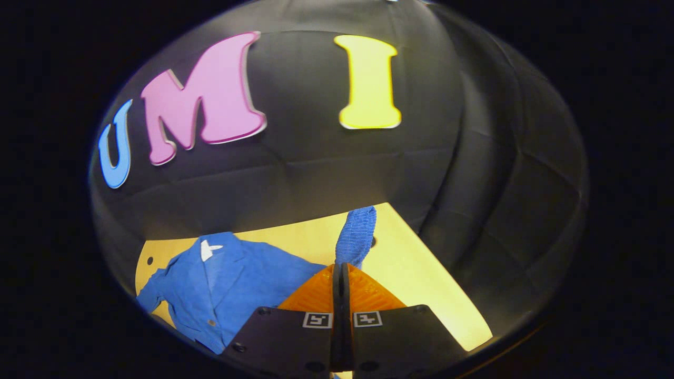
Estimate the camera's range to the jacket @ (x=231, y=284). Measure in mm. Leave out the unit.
284
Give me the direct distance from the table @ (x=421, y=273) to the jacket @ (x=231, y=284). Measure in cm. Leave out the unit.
43.3
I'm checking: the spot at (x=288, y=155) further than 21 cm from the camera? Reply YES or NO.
YES
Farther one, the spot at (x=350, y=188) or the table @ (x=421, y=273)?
spot at (x=350, y=188)
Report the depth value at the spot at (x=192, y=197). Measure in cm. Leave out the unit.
34.2
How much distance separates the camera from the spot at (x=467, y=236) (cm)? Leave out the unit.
56.5
